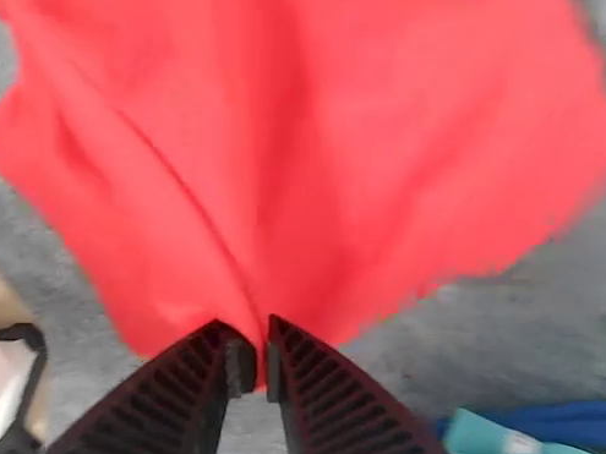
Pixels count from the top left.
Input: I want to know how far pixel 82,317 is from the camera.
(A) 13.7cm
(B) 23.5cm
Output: (B) 23.5cm
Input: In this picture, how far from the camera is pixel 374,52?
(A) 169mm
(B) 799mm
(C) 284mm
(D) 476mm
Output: (A) 169mm
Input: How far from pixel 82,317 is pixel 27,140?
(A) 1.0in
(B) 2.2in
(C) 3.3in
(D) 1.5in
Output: (C) 3.3in
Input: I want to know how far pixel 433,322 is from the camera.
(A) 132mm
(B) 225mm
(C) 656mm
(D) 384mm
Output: (B) 225mm
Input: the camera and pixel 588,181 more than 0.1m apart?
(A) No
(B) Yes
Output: (B) Yes
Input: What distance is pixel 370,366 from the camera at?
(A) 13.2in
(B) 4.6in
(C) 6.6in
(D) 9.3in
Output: (D) 9.3in
